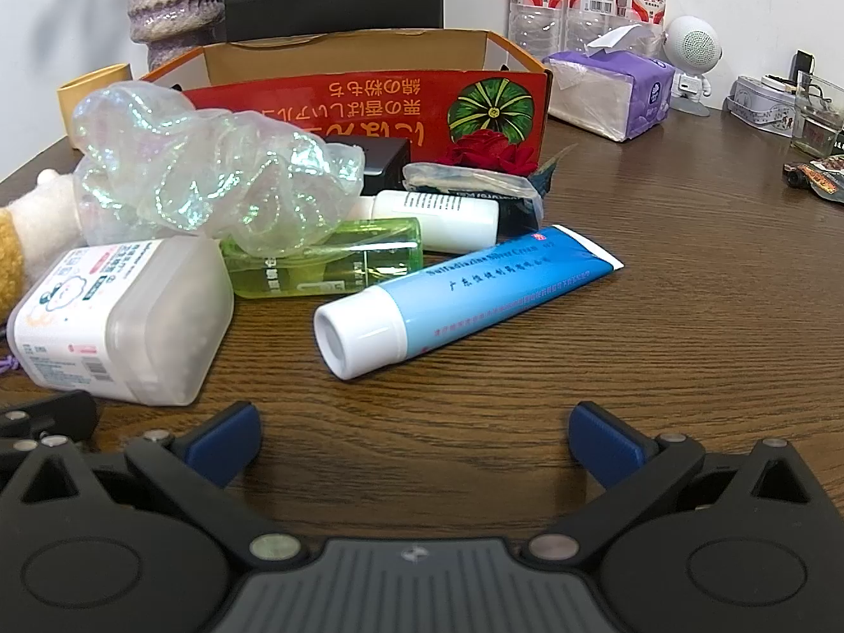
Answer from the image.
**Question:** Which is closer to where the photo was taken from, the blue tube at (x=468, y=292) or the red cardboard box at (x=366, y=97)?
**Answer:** the blue tube

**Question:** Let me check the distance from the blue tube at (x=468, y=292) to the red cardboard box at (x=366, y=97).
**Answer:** about 167 millimeters

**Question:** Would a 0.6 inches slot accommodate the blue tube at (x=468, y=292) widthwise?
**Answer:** nope

